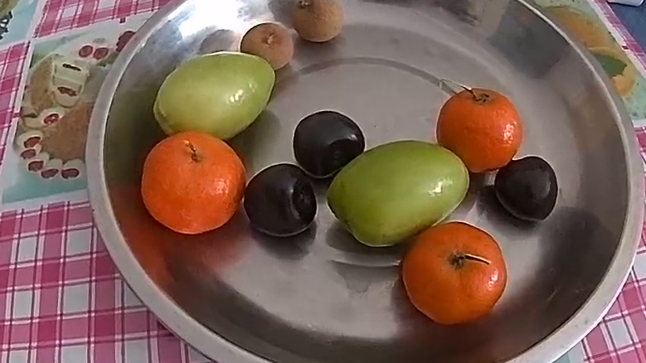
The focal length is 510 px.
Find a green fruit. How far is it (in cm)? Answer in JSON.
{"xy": [396, 191], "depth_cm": 17.6}
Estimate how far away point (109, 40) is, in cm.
26.7
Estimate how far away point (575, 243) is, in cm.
18.6
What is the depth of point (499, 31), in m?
0.24
